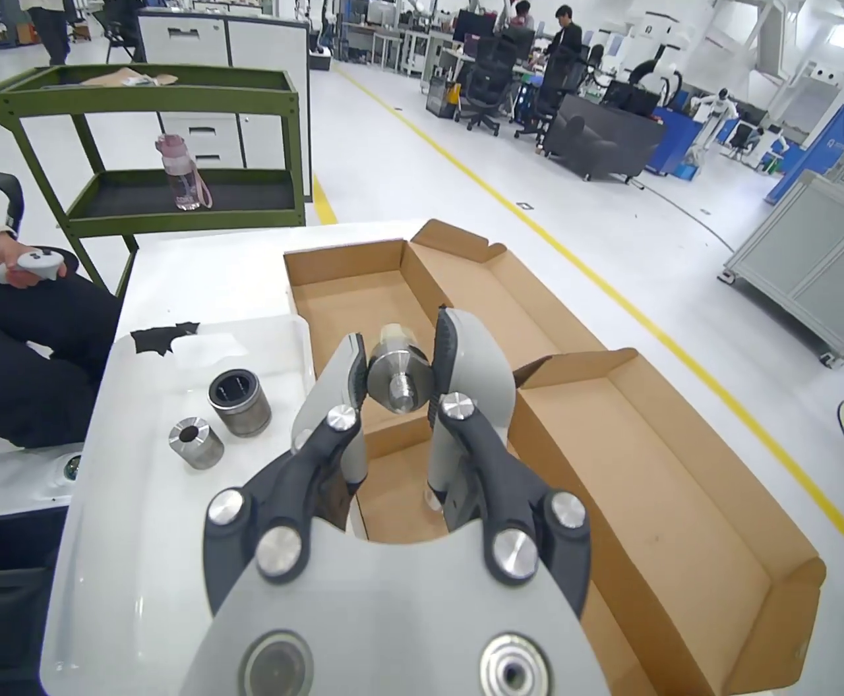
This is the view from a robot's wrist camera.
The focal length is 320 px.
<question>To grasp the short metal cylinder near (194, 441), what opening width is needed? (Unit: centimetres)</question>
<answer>3.9</answer>
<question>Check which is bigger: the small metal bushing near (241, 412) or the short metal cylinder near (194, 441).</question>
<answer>small metal bushing</answer>
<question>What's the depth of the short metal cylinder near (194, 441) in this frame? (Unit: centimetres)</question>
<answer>30.5</answer>
